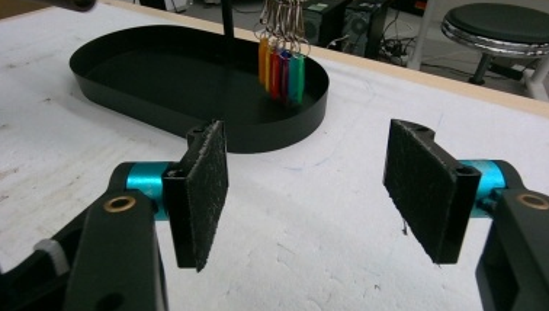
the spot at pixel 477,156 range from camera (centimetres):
26.4
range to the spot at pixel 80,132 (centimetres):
29.6
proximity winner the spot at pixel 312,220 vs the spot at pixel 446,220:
spot at pixel 446,220
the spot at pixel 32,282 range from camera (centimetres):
6.3
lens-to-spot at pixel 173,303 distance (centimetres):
17.5
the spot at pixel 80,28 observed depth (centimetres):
50.3
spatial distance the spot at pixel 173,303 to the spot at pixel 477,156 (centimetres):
25.8
